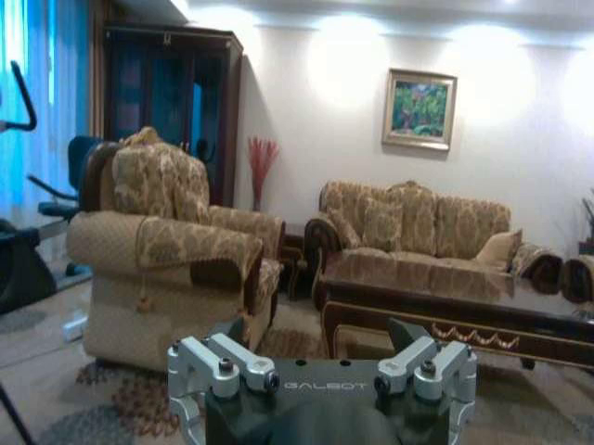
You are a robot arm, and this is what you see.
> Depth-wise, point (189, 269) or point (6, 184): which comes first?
Point (189, 269).
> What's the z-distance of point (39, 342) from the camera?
183 centimetres.
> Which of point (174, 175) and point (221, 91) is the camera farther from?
Point (221, 91).
